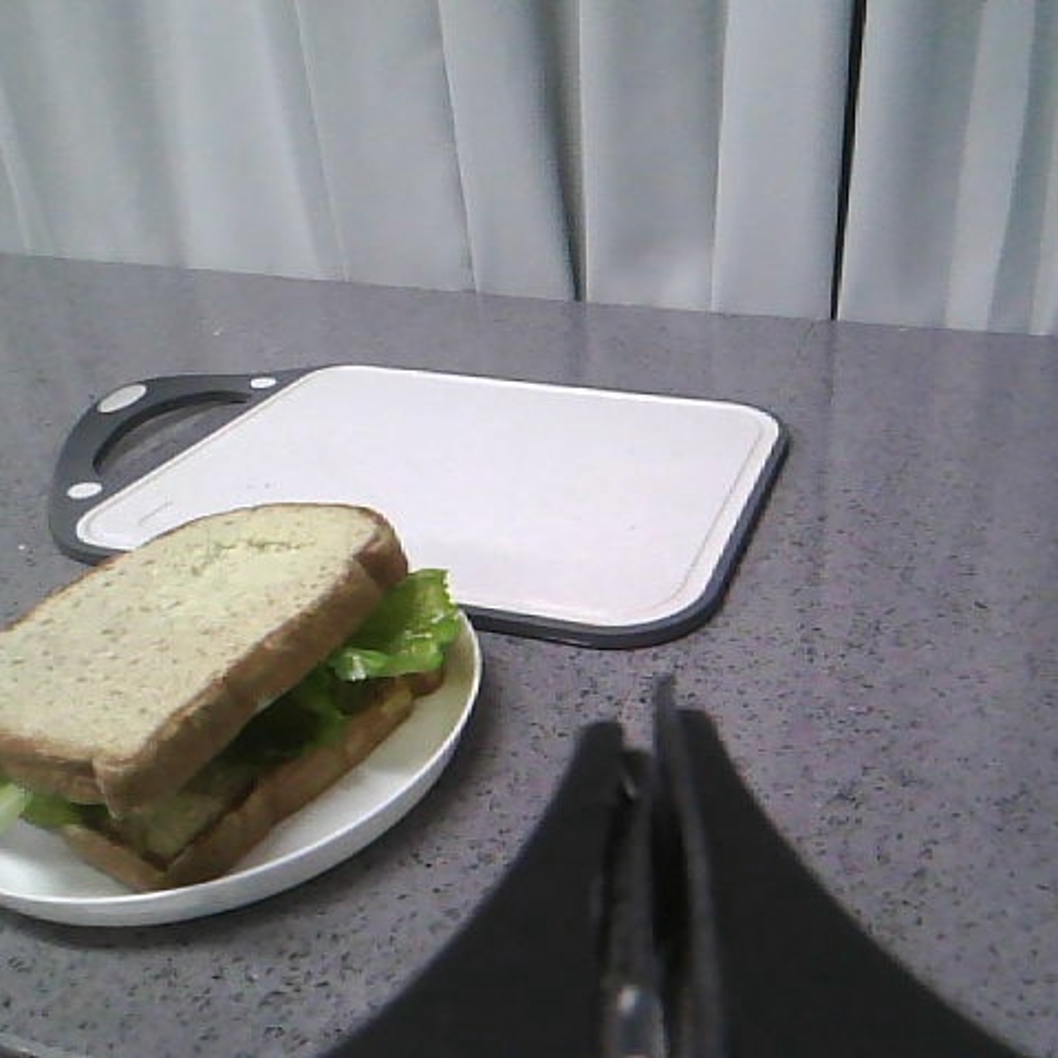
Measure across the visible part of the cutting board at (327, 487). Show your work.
Real size ≈ 35.7 cm
Edges: (61, 459), (747, 533)
Apparent size = √((747 - 61)² + (533 - 459)²) = 690 px
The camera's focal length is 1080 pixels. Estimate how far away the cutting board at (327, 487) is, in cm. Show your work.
Distance = focal length · real size / apparent size = 1080 · 35.7 / 690 = 55.9 cm
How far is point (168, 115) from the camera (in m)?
0.87
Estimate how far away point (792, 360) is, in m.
0.71
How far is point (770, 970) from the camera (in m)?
0.07
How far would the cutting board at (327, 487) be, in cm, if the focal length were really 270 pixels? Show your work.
Distance = focal length · real size / apparent size = 270 · 35.7 / 690 = 14.0 cm
